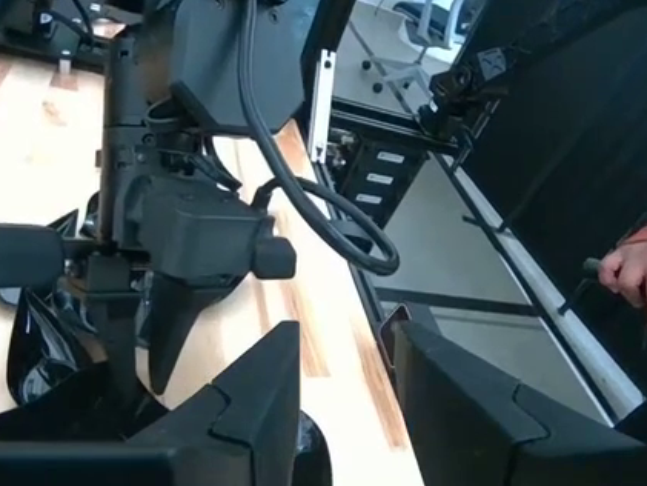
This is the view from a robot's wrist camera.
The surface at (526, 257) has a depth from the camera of 2.41 metres.
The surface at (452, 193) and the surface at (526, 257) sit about 0.57 metres from each other.
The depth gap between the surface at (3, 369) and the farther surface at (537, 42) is 0.37 metres.
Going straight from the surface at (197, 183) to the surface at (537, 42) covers 0.58 metres.
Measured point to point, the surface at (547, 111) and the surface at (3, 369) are 2.54 metres apart.
